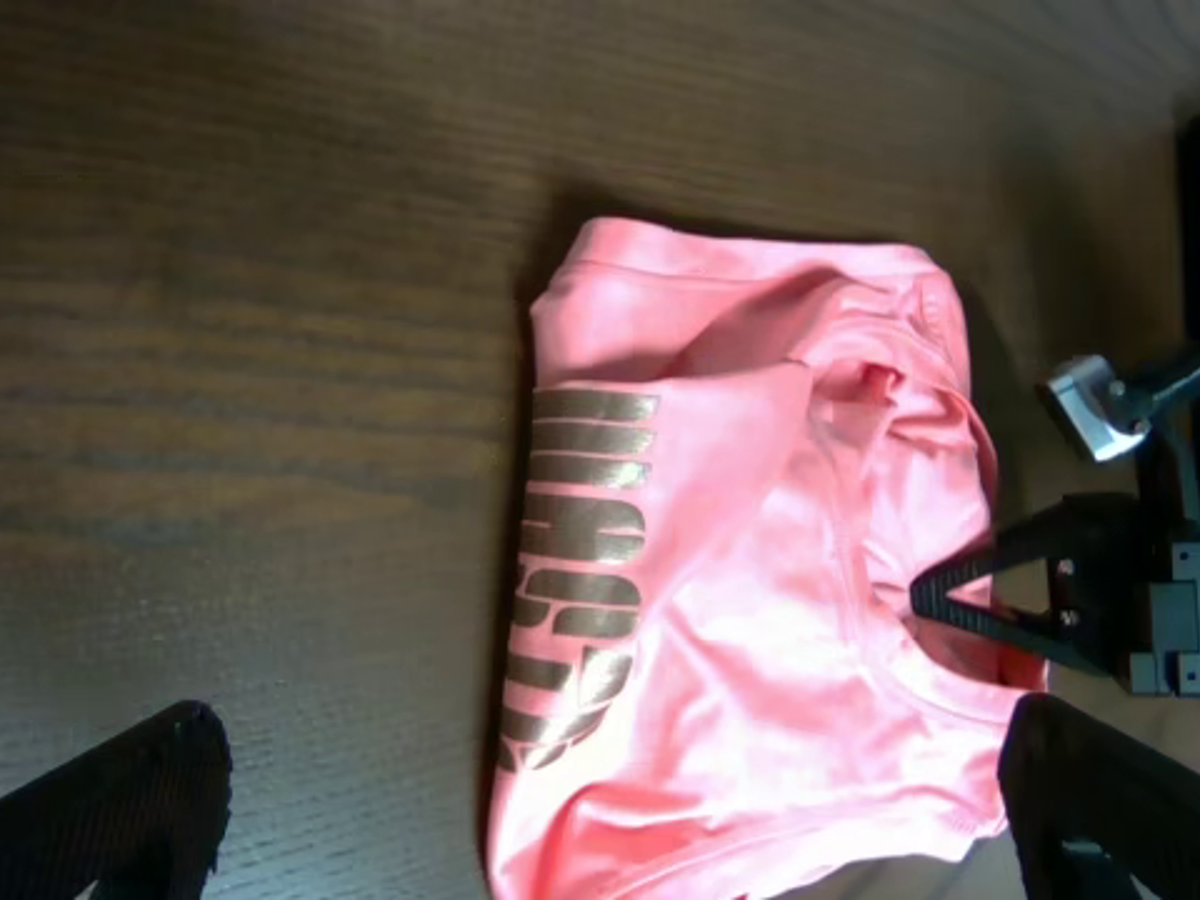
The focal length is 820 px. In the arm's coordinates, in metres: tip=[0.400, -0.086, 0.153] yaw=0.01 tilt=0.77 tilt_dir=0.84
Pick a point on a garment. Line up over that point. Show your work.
Garment: at (751, 741)
Spot straight below the gripper: (280, 604)
Gap right in the picture ≈ 0.158 m
Gap up in the picture ≈ -0.055 m
Picture right, in the arm's axes = (cos(yaw), sin(yaw)) = (cos(0.01), sin(0.01)) = (1.000, 0.010)
Picture up, in the arm's axes = (-sin(yaw), cos(yaw)) = (-0.010, 1.000)
Move = gap right × picture right + gap up × picture up = 0.158 × (1.000, 0.010) + (-0.055) × (-0.010, 1.000) = (0.159, -0.053) m
New position = tip + move = (0.400, -0.086) + (0.159, -0.053) = (0.559, -0.139) m
Distance to move = √(0.159² + (-0.053)²) = 0.168 m
Already lined up (within 0.02 m)? 0.168 ≥ 0.02, so no
